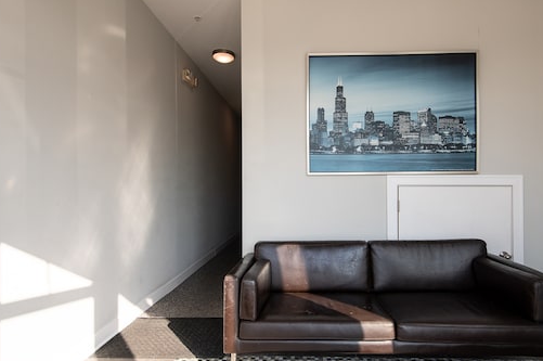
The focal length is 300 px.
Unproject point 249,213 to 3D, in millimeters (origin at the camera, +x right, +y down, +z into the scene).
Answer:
(-178, 286, 2616)

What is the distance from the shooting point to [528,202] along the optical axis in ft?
7.76

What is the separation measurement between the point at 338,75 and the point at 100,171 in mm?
2079

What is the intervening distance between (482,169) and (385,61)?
125cm

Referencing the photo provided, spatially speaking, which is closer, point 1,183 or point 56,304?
point 1,183

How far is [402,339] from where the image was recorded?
1.68 m

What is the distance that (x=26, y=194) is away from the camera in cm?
179

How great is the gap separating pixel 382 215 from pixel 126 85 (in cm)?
253

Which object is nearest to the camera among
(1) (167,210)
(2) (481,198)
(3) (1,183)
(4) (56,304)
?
(3) (1,183)

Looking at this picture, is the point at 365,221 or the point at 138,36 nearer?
the point at 365,221

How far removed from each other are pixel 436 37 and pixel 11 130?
3066 mm

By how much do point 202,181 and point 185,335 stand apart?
8.72ft

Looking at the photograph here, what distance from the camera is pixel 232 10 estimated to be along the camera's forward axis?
3.09 m

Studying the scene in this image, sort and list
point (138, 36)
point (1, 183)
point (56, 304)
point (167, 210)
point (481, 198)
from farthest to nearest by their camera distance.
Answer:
point (167, 210), point (138, 36), point (481, 198), point (56, 304), point (1, 183)

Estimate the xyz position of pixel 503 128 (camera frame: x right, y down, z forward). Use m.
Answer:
(1.99, -0.44, 2.41)

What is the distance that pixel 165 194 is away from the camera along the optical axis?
3505 mm

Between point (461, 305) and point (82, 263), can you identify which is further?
point (82, 263)

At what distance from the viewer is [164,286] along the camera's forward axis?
11.2ft

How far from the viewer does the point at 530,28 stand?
7.87 feet

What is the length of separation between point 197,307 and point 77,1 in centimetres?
272

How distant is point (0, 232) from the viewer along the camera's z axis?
5.35 feet

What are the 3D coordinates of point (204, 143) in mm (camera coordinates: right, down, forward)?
(-1054, -585, 4904)

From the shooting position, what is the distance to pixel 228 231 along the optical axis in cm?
641
